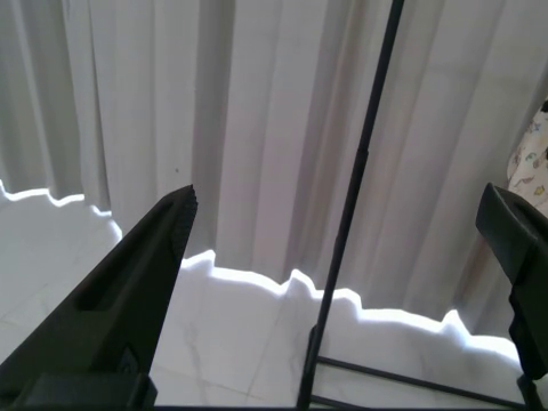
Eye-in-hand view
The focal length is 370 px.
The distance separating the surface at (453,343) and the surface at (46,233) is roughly 1.6 m.
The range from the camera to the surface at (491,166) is 1.1 m.
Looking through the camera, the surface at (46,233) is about 1.6 m away.
